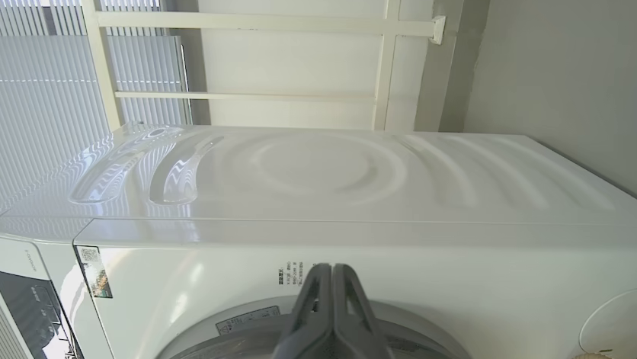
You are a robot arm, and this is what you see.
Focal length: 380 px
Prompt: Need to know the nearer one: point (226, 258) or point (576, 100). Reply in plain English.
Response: Closer: point (226, 258)

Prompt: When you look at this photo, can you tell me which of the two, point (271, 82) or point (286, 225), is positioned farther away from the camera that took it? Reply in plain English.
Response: It's point (271, 82).

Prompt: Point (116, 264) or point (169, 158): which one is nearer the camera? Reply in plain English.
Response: Point (116, 264).

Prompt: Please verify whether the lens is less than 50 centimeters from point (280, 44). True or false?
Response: false

